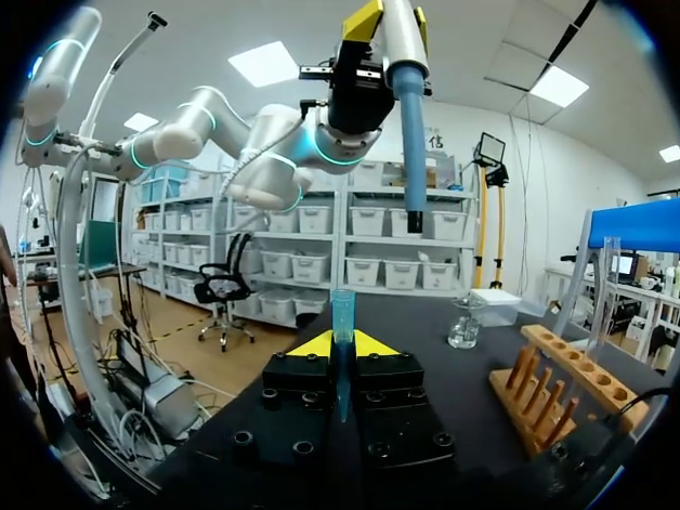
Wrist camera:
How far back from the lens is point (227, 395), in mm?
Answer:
Roughly 1054 mm.
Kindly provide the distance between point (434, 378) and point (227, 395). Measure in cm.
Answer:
roughly 130.4 cm
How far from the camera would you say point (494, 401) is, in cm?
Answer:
The camera is 19.3 cm from point (494, 401).
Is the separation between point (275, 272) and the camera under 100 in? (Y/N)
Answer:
Y
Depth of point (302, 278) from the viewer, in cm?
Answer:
Roughly 195.3 cm.
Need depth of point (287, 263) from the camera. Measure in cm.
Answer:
Estimated at 199.1 cm.
